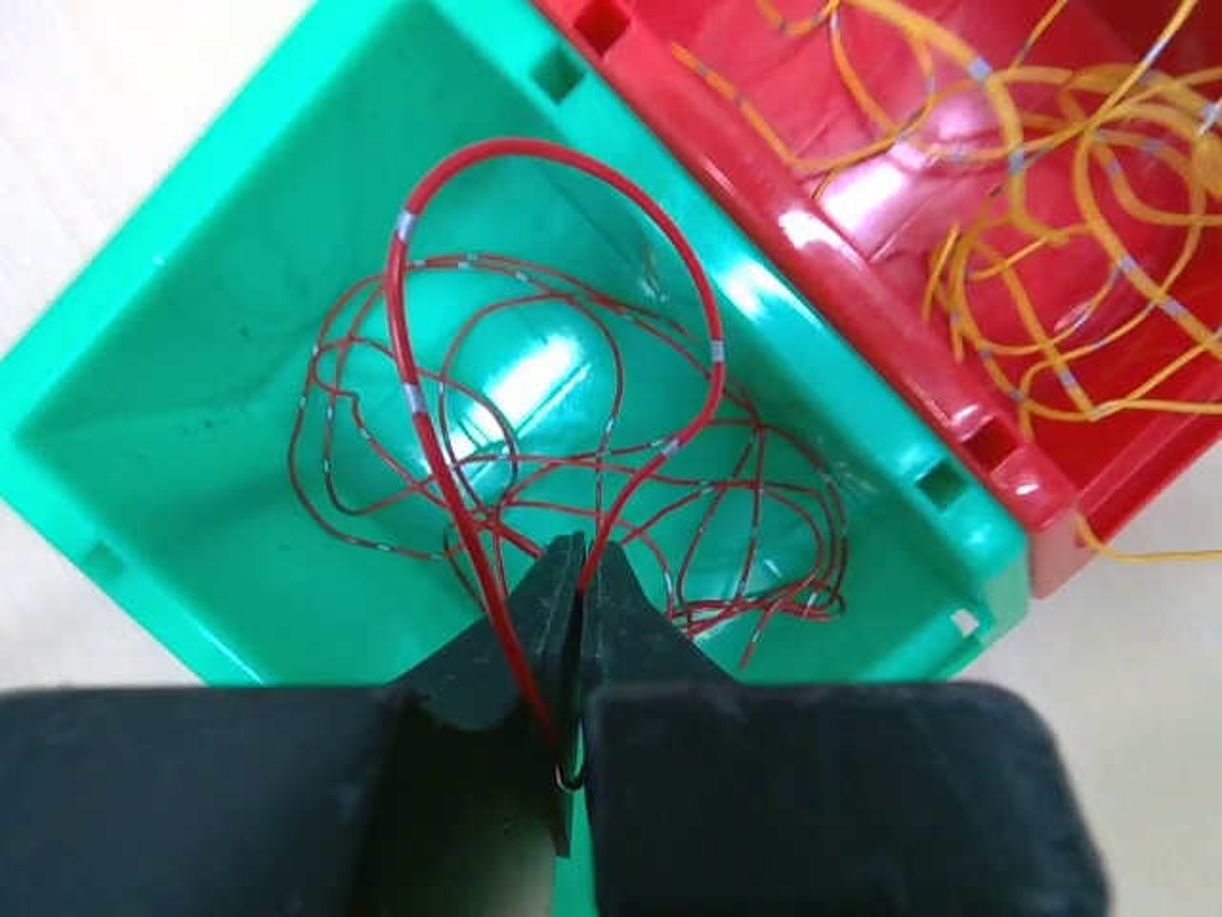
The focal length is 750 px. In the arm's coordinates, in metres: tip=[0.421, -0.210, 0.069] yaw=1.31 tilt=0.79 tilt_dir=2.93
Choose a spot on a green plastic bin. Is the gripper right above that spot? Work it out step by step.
Green plastic bin: pixel (149, 392)
Where the gripper would land: (603, 513)
Offset right in the picture: about -0.087 m
Offset up in the picture: about 0.033 m
Picture right, in the arm's axes = (cos(yaw), sin(yaw)) = (cos(1.31), sin(1.31)) = (0.258, 0.966)
Picture up, in the arm's axes = (-sin(yaw), cos(yaw)) = (-0.966, 0.258)
Move = offset right * picture right + offset up * picture up = -0.087 * (0.258, 0.966) + 0.033 * (-0.966, 0.258) = (-0.054, -0.076) m
Goal = tip + move = (0.421, -0.210) + (-0.054, -0.076) = (0.367, -0.286) m
Length of the move = sqrt((-0.054)^2 + (-0.076)^2) = 0.093 m
Lined up (within 0.02 m)? 0.093 >= 0.02, so no
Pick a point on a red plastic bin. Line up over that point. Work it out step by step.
Red plastic bin: pixel (854, 249)
Where the gripper would land: (603, 513)
Offset right in the picture: about 0.044 m
Offset up in the picture: about 0.053 m
Picture right, in the arm's axes = (cos(yaw), sin(yaw)) = (cos(1.31), sin(1.31)) = (0.258, 0.966)
Picture up, in the arm's axes = (-sin(yaw), cos(yaw)) = (-0.966, 0.258)
Move = offset right * picture right + offset up * picture up = 0.044 * (0.258, 0.966) + 0.053 * (-0.966, 0.258) = (-0.040, 0.056) m
Goal = tip + move = (0.421, -0.210) + (-0.040, 0.056) = (0.381, -0.154) m
Length of the move = sqrt((-0.040)^2 + 0.056^2) = 0.069 m
Lined up already (within 0.02 m)? 0.069 >= 0.02, so no
